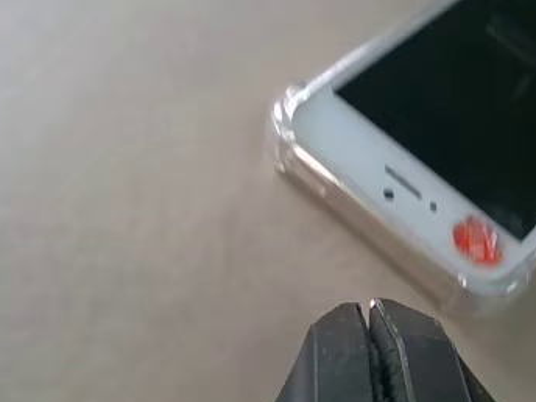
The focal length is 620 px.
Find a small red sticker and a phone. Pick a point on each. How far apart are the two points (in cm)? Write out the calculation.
Small red sticker: pixel (477, 242), depth ≈ 12.3 cm
Phone: pixel (457, 137), depth ≈ 13.3 cm
Gap across the image ≈ 2.4 cm
Depth gap = 13.3 - 12.3 = 1.0 cm
Straight-line distance = sqrt(gap across the image^2 + depth gap^2) = sqrt(2.4^2 + 1.0^2) = 2.6 cm
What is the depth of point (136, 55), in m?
0.140
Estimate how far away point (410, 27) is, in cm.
14.6
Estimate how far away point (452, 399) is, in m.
0.067
